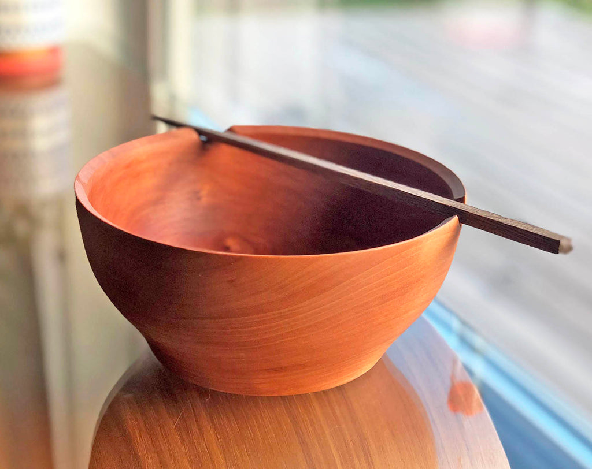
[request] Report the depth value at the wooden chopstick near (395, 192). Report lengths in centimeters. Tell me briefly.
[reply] About 40.1 cm.
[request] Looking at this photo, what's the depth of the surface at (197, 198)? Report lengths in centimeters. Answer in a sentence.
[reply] It's 50.1 cm away.
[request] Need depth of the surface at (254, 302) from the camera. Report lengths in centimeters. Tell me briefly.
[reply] Approximately 34.1 cm.
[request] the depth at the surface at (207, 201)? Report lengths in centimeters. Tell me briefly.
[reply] 50.4 cm, roughly.
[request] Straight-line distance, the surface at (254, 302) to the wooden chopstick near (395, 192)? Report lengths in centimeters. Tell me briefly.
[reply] About 8.9 cm apart.
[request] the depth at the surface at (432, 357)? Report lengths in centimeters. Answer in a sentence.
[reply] That's 43.2 cm.
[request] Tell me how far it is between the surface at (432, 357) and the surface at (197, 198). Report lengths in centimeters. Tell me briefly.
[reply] Approximately 14.5 cm.
